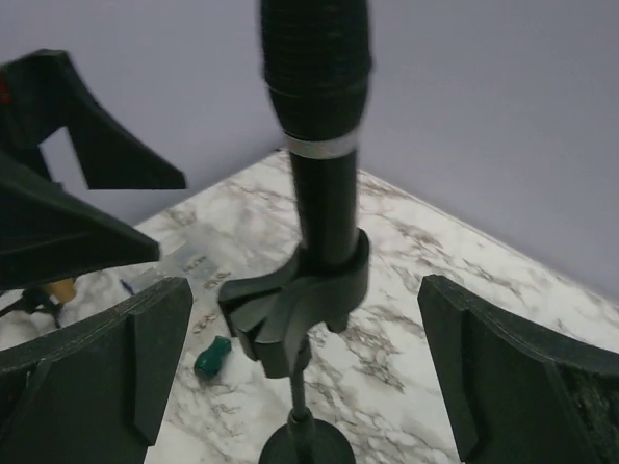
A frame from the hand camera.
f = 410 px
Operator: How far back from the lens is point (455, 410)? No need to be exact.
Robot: About 11 cm.
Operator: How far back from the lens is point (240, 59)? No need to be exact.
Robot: About 82 cm.
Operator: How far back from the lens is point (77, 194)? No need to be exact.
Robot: About 71 cm.
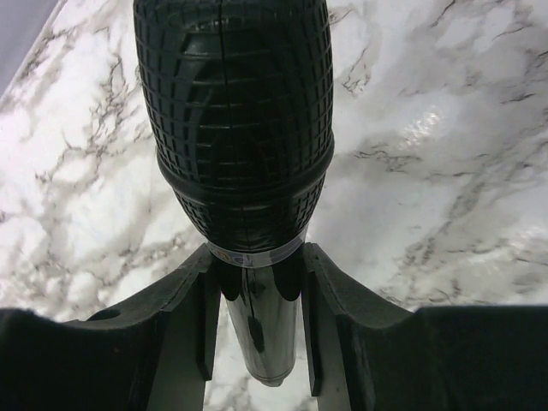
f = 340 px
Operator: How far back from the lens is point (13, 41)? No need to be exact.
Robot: About 30 cm.
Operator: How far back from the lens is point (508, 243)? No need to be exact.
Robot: About 21 cm.
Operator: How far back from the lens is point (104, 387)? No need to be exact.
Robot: About 5 cm.
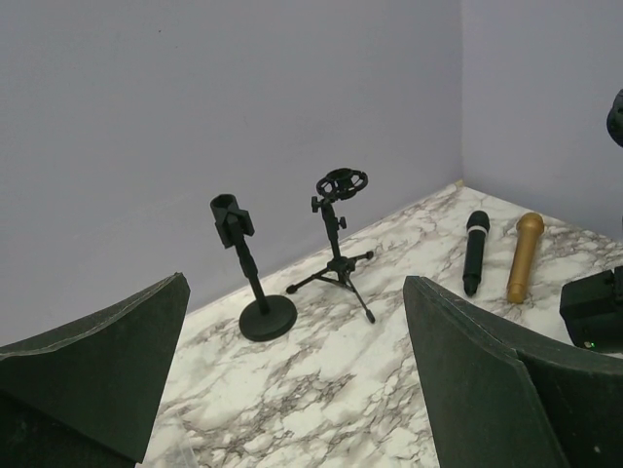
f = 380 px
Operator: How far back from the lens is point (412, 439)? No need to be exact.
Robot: About 48 cm.
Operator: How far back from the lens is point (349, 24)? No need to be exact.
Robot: About 72 cm.
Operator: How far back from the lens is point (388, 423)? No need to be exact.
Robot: About 50 cm.
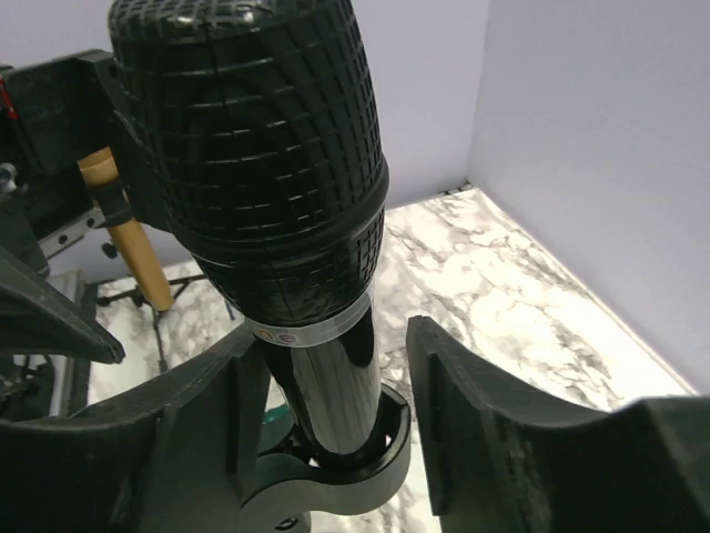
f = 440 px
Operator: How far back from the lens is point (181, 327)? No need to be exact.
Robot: About 63 cm.
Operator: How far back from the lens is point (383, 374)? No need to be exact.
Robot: About 56 cm.
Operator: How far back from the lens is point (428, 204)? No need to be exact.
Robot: About 83 cm.
